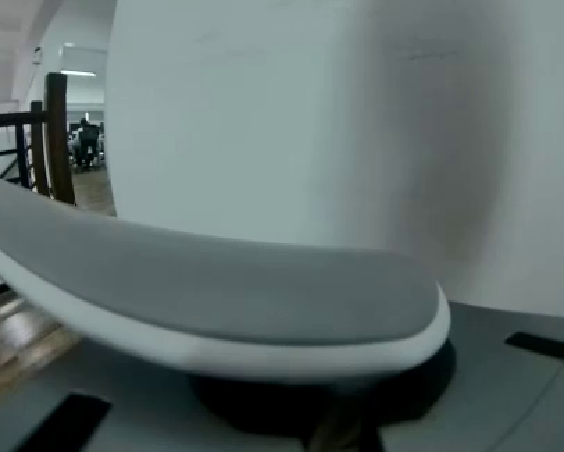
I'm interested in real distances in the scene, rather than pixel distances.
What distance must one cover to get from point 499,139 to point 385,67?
188 millimetres

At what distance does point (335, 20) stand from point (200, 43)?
25.2 cm

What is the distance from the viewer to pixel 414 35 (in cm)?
16.3

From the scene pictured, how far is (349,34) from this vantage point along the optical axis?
0.643ft

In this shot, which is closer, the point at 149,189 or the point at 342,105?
the point at 342,105

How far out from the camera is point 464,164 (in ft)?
0.68

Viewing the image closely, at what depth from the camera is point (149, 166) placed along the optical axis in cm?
45.1

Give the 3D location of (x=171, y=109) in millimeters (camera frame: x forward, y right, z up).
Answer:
(366, -234, 224)

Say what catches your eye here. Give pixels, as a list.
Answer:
- flat-topped handle (214,294)

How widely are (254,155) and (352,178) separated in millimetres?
160

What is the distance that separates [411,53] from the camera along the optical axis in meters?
0.18

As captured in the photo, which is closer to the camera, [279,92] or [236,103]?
[279,92]

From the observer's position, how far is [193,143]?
1.220 ft

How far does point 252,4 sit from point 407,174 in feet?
1.21

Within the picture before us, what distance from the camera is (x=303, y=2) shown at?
7.70 inches

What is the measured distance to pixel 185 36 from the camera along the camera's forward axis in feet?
0.96

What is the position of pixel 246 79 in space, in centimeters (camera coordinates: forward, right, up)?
(28.2, -6.4, 22.8)

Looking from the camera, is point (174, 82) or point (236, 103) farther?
point (174, 82)
